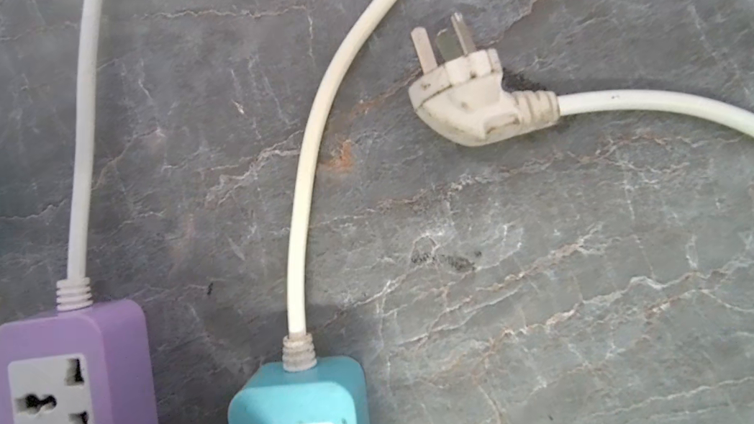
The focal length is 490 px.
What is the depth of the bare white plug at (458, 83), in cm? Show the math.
Actual size ~ 5.0 cm
Edges: (414, 47), (522, 135)
Size in the image = sqrt((522 - 414)**2 + (135 - 47)**2) = 139 px
Distance from the camera = focal length * actual size / size in the image = 490 * 5.0 / 139 = 17.6 cm
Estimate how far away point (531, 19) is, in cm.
19.7
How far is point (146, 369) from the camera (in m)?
0.212
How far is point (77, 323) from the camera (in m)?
0.188
